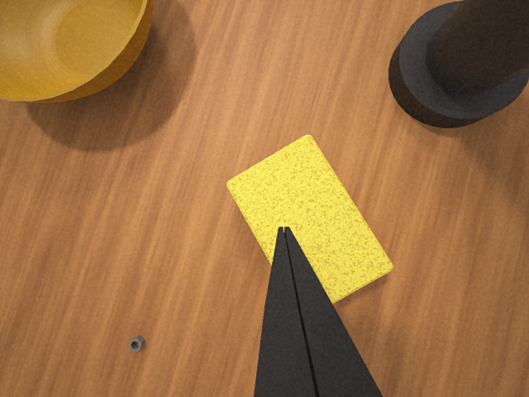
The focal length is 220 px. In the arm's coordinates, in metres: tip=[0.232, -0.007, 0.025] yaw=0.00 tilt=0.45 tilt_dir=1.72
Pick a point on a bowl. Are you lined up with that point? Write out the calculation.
Bowl: pixel (67, 46)
Going straight down, the gripper lands at: (283, 233)
Offset right in the picture ~ -0.192 m
Offset up in the picture ~ 0.171 m
Picture right, in the arm's axes = (cos(yaw), sin(yaw)) = (cos(0.00), sin(0.00)) = (1.000, 0.000)
Picture up, in the arm's axes = (-sin(yaw), cos(yaw)) = (0.000, 1.000)
Move = offset right * picture right + offset up * picture up = -0.192 * (1.000, 0.000) + 0.171 * (0.000, 1.000) = (-0.192, 0.171) m
Goal = tip + move = (0.232, -0.007) + (-0.192, 0.171) = (0.040, 0.164) m
Length of the move = sqrt((-0.192)**2 + 0.171**2) = 0.257 m
Lined up (within 0.02 m)? 0.257 >= 0.02, so no
